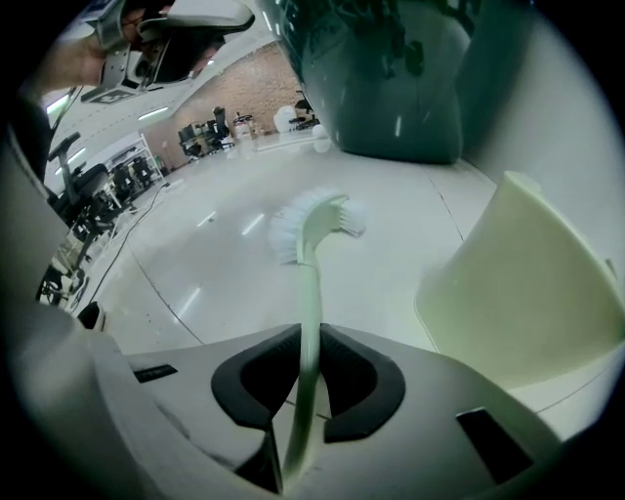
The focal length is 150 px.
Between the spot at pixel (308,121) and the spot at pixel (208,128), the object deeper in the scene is the spot at pixel (208,128).
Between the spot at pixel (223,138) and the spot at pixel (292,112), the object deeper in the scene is the spot at pixel (223,138).
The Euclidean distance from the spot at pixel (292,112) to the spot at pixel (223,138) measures 2.61 m.
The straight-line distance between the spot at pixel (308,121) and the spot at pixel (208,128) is 4.46 m.
